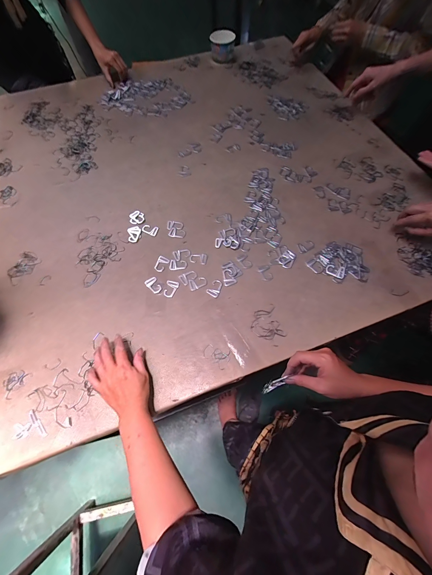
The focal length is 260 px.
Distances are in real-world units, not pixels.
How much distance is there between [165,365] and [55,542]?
808mm

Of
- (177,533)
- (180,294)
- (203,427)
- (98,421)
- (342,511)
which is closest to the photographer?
(342,511)

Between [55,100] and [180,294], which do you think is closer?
[180,294]

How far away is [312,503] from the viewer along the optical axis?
0.241 metres

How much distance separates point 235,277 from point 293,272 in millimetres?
142

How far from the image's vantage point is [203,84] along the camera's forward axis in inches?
38.06

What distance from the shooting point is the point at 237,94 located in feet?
3.052

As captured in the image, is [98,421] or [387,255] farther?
[387,255]

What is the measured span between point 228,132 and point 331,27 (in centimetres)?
65.0

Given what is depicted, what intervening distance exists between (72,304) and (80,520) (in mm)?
905

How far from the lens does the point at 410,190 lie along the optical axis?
0.742 meters

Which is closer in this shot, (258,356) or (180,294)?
(258,356)

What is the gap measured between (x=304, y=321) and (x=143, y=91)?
1.004 m

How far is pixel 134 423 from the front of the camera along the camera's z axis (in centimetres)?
42.7

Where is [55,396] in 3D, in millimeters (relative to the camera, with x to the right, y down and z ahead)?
(-320, 218, 511)

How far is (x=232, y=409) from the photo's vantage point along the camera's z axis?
1.207 metres

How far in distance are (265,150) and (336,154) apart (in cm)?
22.4

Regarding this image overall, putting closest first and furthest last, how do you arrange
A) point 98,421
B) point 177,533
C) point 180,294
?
point 177,533 < point 98,421 < point 180,294

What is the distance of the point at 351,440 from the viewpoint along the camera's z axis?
0.270 meters

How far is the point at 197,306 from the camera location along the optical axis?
586mm

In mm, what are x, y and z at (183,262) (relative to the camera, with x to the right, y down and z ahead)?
(-82, -62, 636)

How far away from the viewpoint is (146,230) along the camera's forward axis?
68.3 centimetres

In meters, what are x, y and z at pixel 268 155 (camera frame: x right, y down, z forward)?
(0.166, -0.414, 0.802)
